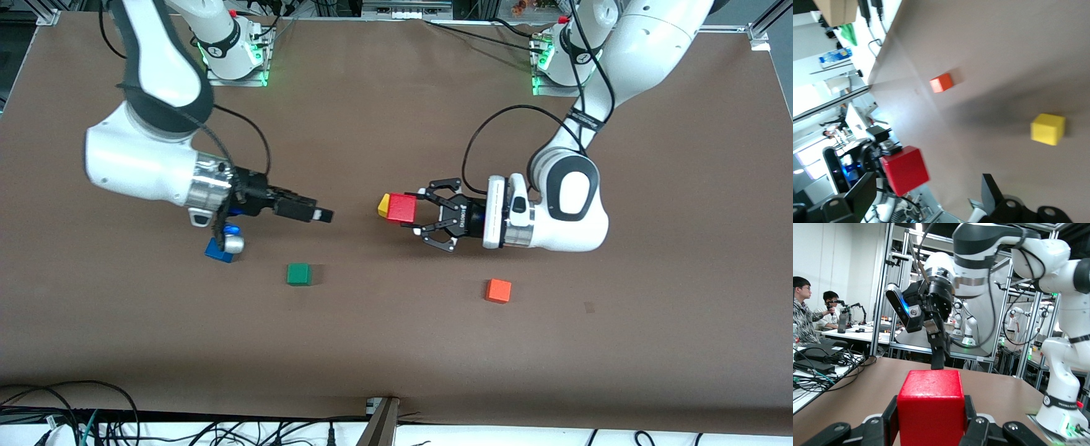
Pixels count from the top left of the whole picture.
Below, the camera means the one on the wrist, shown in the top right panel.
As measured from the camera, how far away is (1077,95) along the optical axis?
1.148ft

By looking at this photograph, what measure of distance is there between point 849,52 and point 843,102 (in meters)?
0.360

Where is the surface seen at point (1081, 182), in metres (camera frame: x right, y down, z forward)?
(0.338, 0.172, 0.434)

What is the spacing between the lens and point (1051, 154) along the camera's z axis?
457 millimetres

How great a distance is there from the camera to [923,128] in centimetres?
96.7

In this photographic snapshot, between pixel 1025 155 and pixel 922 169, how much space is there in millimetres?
354

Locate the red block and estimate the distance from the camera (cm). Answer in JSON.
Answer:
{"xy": [904, 169], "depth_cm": 29.2}

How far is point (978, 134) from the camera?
0.639 metres

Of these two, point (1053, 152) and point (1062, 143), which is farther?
point (1053, 152)

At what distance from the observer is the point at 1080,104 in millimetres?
353

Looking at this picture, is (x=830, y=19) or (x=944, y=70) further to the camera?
(x=830, y=19)

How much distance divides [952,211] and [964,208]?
230 mm

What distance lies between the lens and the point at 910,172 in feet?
0.970

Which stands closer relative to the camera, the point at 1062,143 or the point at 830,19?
the point at 1062,143

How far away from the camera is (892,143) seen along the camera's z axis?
1.093 ft

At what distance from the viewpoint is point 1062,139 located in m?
0.416

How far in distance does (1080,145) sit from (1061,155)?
0.059 meters

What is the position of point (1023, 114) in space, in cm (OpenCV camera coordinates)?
(20.8, 0.6, 46.3)
